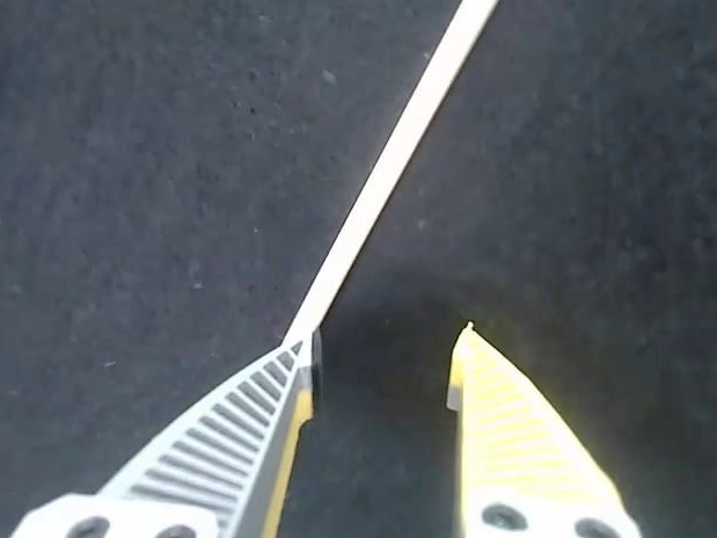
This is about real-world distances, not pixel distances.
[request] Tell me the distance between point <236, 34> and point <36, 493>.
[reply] 156 millimetres
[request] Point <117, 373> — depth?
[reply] 158 millimetres
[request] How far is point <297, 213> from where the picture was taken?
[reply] 143 millimetres
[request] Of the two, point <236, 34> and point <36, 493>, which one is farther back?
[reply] Point <36, 493>
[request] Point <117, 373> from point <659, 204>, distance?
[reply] 157 millimetres
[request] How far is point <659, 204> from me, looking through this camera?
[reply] 134 millimetres
